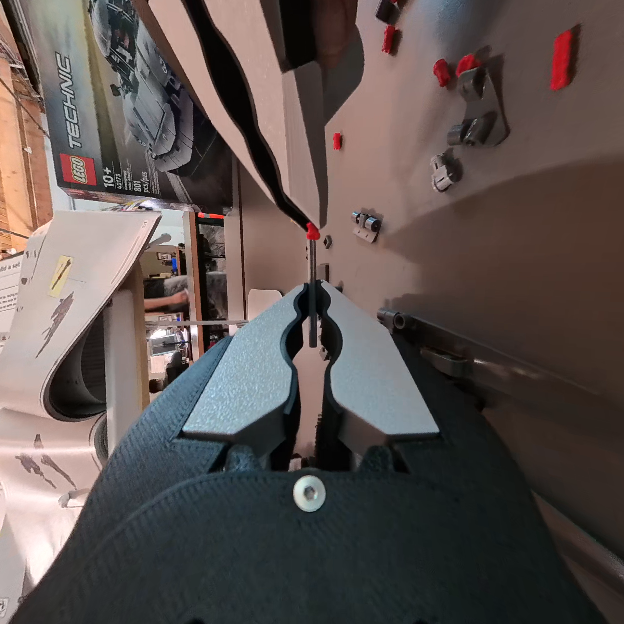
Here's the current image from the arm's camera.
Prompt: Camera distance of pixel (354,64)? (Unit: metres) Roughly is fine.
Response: Approximately 0.11 metres.

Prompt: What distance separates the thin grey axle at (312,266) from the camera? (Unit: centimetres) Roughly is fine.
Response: Roughly 13 centimetres from the viewpoint.

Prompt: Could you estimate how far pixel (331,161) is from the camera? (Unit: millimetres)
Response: It's about 208 millimetres away.

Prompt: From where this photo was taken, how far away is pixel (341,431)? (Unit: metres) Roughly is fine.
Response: Close to 0.07 metres.

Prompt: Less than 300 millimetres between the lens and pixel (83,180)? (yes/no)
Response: no

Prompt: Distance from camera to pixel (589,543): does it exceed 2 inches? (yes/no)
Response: yes

